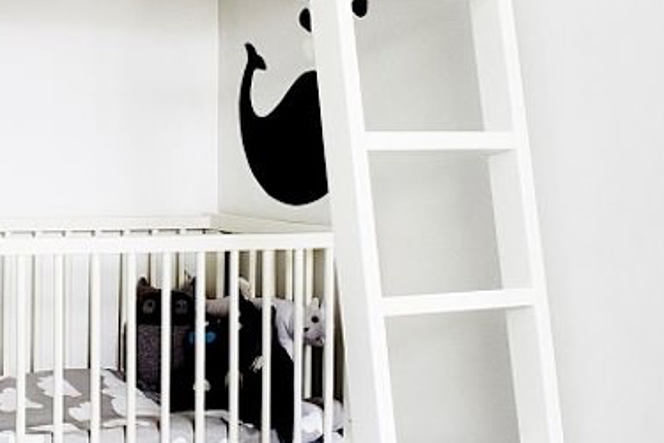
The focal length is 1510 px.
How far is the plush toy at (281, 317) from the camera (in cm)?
313.1
